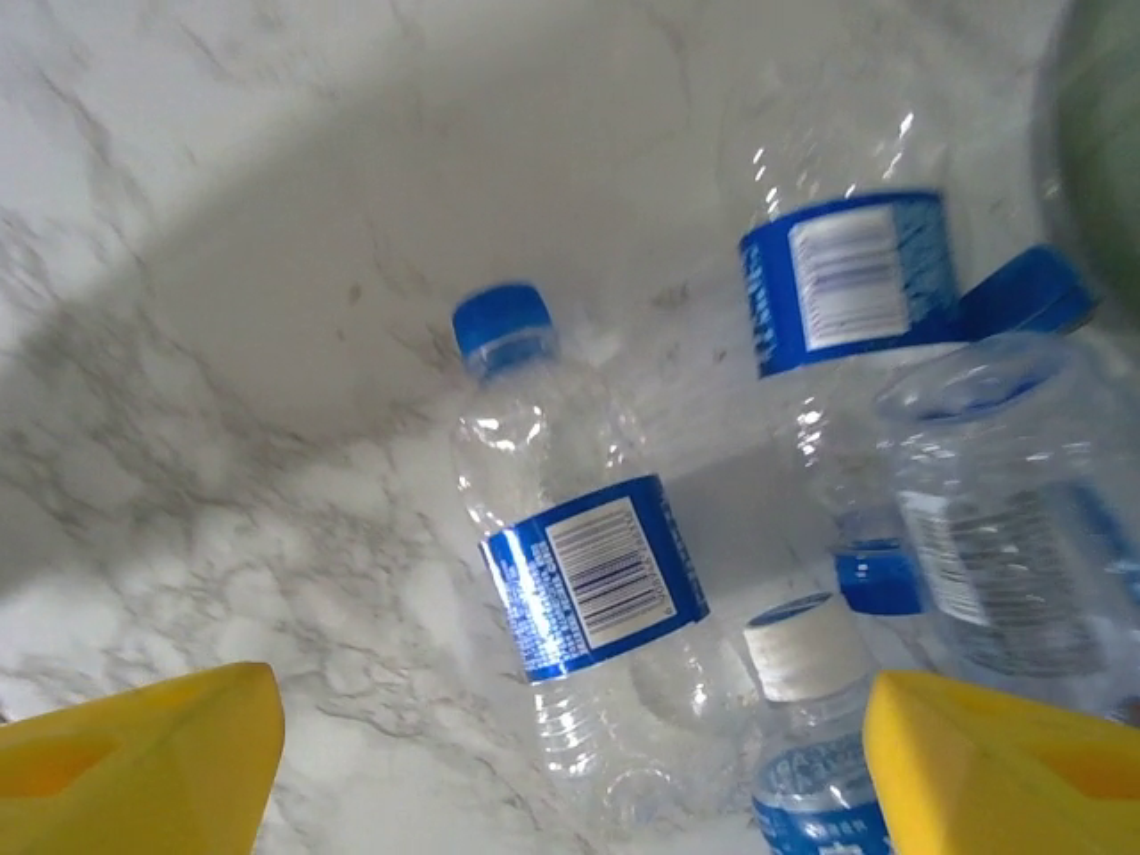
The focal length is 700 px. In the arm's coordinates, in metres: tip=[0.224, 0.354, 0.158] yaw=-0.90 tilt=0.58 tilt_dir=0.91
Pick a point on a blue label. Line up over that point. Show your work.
Blue label: pixel (595, 578)
Spot straight below the gripper: (626, 621)
Error right in the image ≈ -0.008 m
Error up in the image ≈ 0.010 m
Image right, in the arm's axes = (cos(yaw), sin(yaw)) = (cos(-0.90), sin(-0.90)) = (0.622, -0.783)
Image up, in the arm's axes = (-sin(yaw), cos(yaw)) = (0.783, 0.622)
Move = error right · image right + error up · image up = -0.008 · (0.622, -0.783) + 0.010 · (0.783, 0.622) = (0.003, 0.012) m
Target = tip + move = (0.224, 0.354) + (0.003, 0.012) = (0.227, 0.366) m
Distance to move = √(0.003² + 0.012²) = 0.012 m
Lined up to begin with (within 0.02 m)? 0.012 < 0.02, so yes
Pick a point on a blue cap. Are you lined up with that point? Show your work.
Blue cap: pixel (501, 310)
Spot straight below the gripper: (626, 621)
Error right in the image ≈ -0.039 m
Error up in the image ≈ 0.088 m
Image right, in the arm's axes = (cos(yaw), sin(yaw)) = (cos(-0.90), sin(-0.90)) = (0.622, -0.783)
Image up, in the arm's axes = (-sin(yaw), cos(yaw)) = (0.783, 0.622)
Move = error right · image right + error up · image up = -0.039 · (0.622, -0.783) + 0.088 · (0.783, 0.622) = (0.045, 0.085) m
Target = tip + move = (0.224, 0.354) + (0.045, 0.085) = (0.269, 0.439) m
Distance to move = √(0.045² + 0.085²) = 0.096 m
Lined up (within 0.02 m)? 0.096 ≥ 0.02, so no
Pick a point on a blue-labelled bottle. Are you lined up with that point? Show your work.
Blue-labelled bottle: pixel (647, 699)
Spot straight below the gripper: (626, 621)
Error right in the image ≈ 0.004 m
Error up in the image ≈ -0.025 m
Image right, in the arm's axes = (cos(yaw), sin(yaw)) = (cos(-0.90), sin(-0.90)) = (0.622, -0.783)
Image up, in the arm's axes = (-sin(yaw), cos(yaw)) = (0.783, 0.622)
Move = error right · image right + error up · image up = 0.004 · (0.622, -0.783) + (-0.025) · (0.783, 0.622) = (-0.017, -0.019) m
Target = tip + move = (0.224, 0.354) + (-0.017, -0.019) = (0.207, 0.335) m
Distance to move = √((-0.017)² + (-0.019)²) = 0.025 m
Lined up (within 0.02 m)? 0.025 ≥ 0.02, so no
